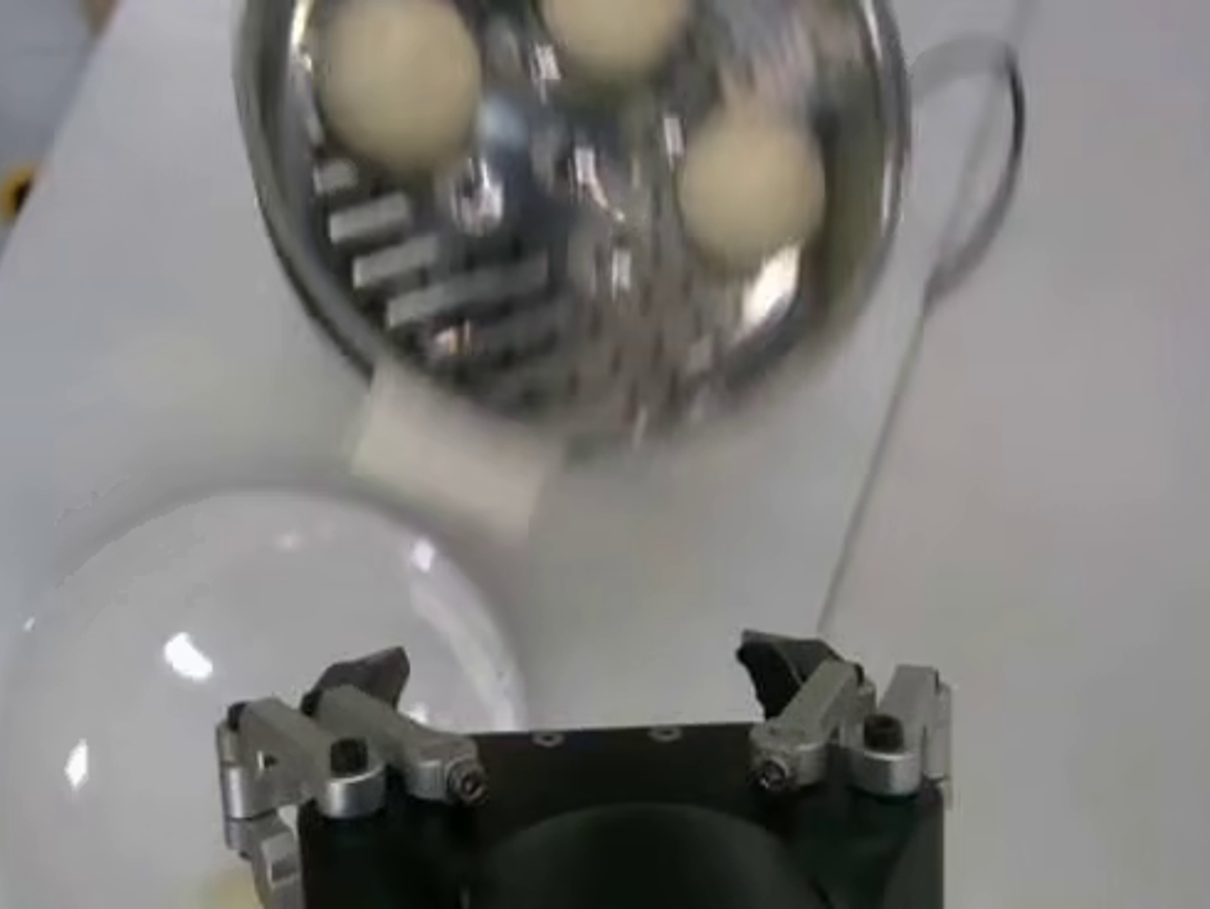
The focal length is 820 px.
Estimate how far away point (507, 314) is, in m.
0.407
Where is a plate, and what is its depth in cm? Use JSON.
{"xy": [270, 668], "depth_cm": 50.5}
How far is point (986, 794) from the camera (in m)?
0.650
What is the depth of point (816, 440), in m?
0.619
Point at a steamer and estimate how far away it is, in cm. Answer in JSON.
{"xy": [566, 213], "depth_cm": 41.4}
